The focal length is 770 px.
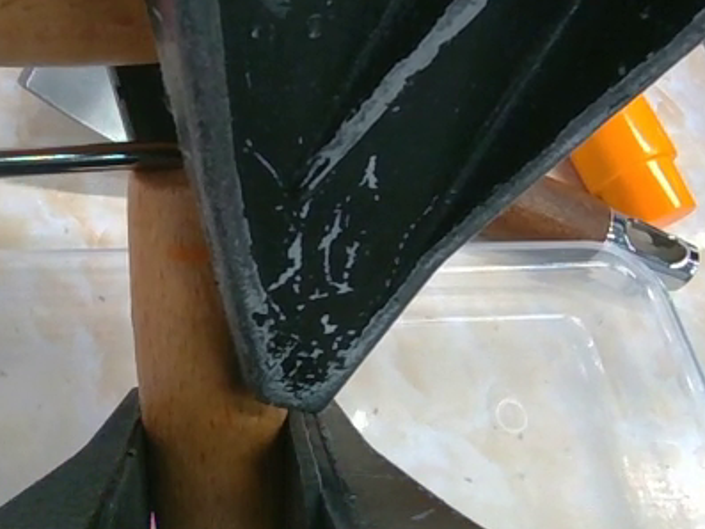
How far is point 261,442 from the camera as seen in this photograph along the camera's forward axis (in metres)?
0.12

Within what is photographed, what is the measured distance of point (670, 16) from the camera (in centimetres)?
8.5

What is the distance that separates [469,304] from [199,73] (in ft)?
0.66

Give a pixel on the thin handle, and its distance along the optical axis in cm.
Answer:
(203, 355), 10.5 cm

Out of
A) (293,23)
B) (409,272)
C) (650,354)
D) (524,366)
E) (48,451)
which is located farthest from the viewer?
(650,354)

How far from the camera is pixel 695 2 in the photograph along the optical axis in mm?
83

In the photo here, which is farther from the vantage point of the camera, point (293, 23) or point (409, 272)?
point (409, 272)

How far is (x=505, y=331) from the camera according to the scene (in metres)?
0.26

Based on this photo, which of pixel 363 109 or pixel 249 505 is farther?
pixel 249 505

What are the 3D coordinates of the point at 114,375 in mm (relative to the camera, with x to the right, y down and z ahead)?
(-66, 31, 205)

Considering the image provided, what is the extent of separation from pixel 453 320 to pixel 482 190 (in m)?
0.16

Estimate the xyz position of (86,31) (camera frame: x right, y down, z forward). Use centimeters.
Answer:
(-2.9, -2.5, 8.0)

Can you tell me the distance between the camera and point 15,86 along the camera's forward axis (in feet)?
0.79

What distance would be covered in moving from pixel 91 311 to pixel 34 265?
0.02 metres

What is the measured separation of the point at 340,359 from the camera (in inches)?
4.22

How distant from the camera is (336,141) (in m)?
0.09

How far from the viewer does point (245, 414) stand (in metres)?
0.11

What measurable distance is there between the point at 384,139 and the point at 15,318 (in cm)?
15.1
